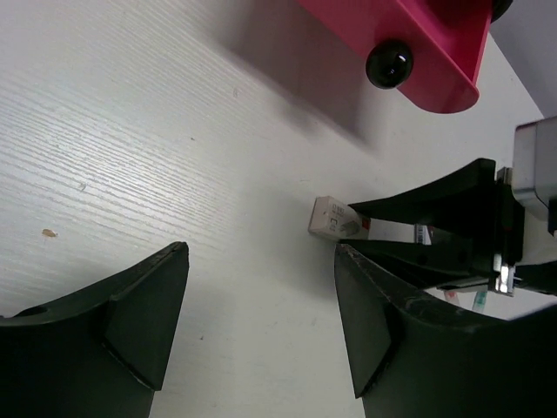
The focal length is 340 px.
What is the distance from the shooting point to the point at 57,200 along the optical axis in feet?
0.595

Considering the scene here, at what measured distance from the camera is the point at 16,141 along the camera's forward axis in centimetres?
17.3

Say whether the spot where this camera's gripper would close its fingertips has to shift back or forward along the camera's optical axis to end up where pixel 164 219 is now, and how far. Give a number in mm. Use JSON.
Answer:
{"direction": "forward", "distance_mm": 65}

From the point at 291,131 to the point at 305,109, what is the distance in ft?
0.091

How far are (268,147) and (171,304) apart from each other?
0.167 m

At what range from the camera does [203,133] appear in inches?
9.22

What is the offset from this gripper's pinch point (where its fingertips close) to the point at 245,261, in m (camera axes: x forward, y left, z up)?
(0.097, 0.013, -0.019)

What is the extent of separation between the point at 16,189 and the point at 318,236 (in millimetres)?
208

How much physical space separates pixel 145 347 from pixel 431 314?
80mm

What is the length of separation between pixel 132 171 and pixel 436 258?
0.674ft

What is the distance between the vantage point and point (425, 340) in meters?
0.060

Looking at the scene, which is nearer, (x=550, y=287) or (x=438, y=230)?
(x=550, y=287)

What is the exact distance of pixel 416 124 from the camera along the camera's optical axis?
1.282 feet

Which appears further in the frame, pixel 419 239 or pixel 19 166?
pixel 419 239

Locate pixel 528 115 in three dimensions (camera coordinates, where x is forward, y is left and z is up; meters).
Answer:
(0.611, -0.465, 0.175)

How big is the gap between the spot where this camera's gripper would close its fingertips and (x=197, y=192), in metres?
0.096

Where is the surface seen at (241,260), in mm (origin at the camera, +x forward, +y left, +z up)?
(245, 22, -35)

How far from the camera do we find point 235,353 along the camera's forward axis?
23.7 cm

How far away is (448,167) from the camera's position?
1.400 feet

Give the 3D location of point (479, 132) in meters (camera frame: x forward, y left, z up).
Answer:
(0.486, -0.298, 0.114)

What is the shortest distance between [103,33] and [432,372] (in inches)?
9.19

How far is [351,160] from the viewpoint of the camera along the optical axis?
32.1cm

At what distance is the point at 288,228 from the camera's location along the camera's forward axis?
0.272m

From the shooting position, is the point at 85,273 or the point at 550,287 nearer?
the point at 85,273

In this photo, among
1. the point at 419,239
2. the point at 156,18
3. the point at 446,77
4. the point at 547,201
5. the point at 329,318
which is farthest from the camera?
the point at 419,239

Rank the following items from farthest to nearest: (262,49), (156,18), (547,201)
(262,49)
(156,18)
(547,201)

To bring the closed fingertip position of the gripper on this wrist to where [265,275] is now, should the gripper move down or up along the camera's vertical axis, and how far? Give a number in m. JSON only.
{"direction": "down", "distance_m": 0.031}
